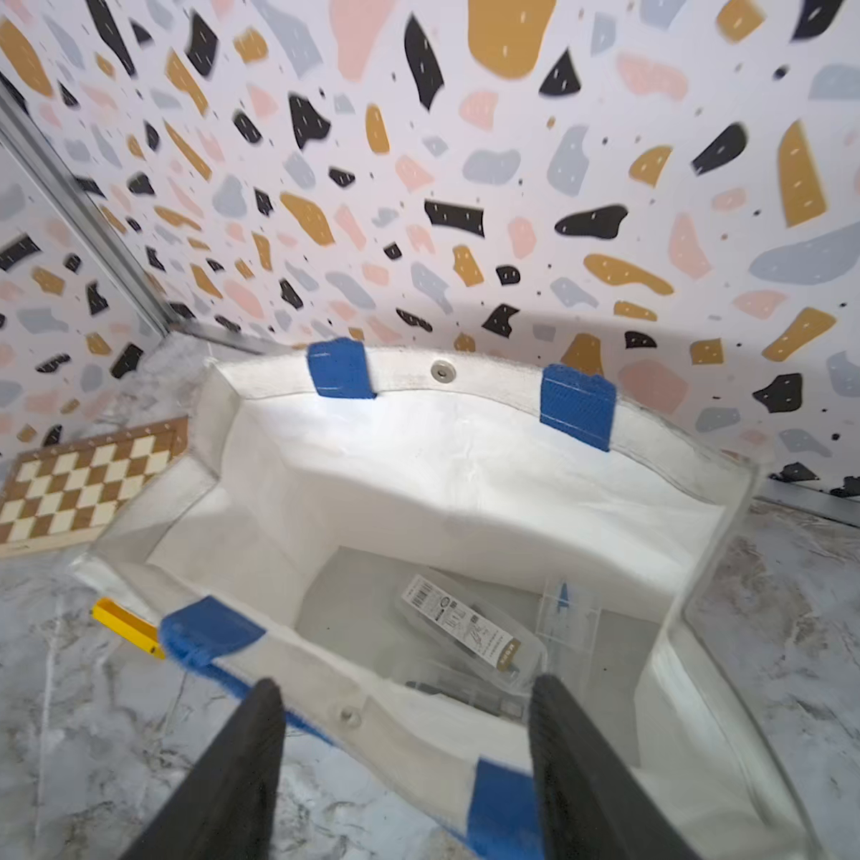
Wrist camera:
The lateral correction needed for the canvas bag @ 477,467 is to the right.
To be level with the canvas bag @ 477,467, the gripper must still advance 22.3 centimeters.
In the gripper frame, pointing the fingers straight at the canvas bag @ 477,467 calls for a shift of 4.6 centimeters right and 8.4 centimeters down.
